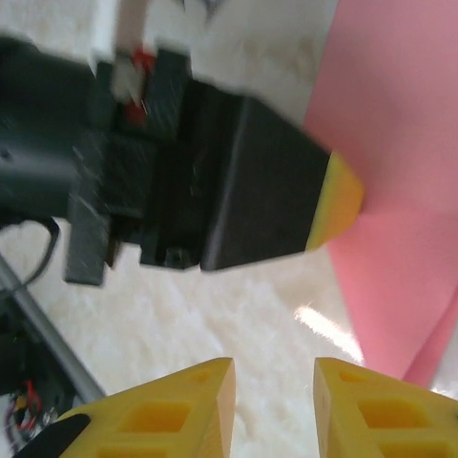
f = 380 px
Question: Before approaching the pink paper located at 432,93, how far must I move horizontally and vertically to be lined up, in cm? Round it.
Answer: Roughly 6 cm to the right and 6 cm up.

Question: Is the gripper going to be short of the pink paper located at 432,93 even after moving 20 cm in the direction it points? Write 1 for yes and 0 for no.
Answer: 0

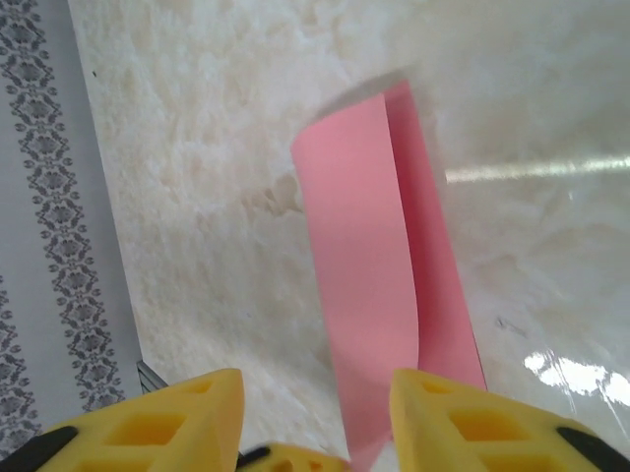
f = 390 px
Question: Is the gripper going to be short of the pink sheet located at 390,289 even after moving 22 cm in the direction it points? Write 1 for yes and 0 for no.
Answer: 0

